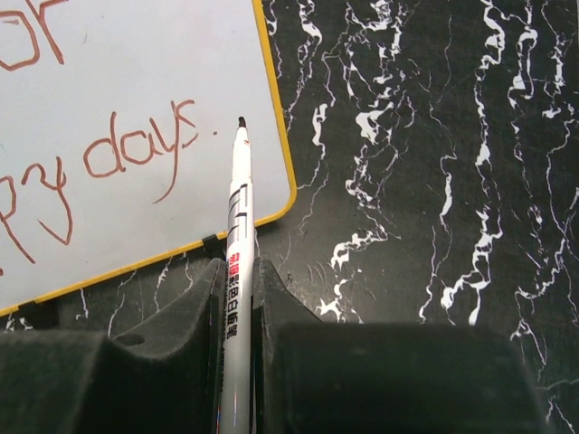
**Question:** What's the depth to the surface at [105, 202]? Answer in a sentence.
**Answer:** The surface at [105, 202] is at a depth of 28.9 centimetres.

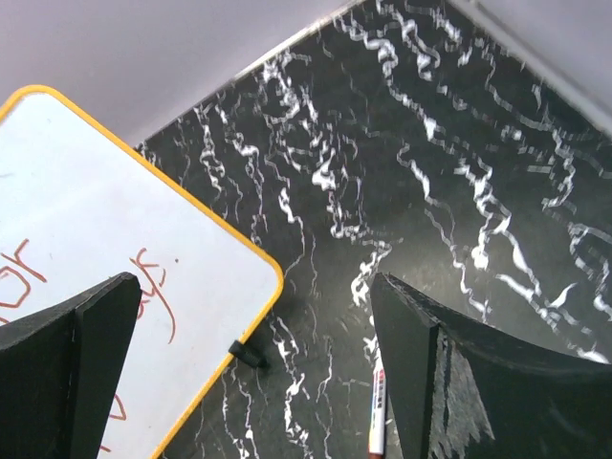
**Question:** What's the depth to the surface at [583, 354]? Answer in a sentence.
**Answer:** The surface at [583, 354] is at a depth of 29.6 centimetres.

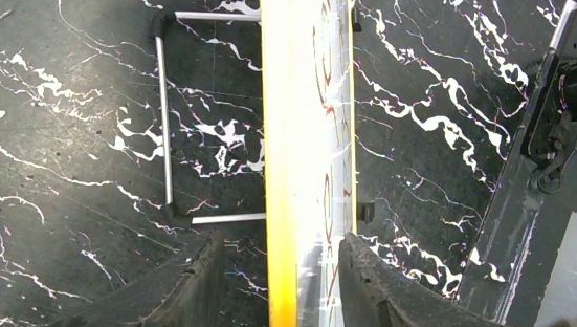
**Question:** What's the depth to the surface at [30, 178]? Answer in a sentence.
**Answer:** The surface at [30, 178] is at a depth of 29.3 centimetres.

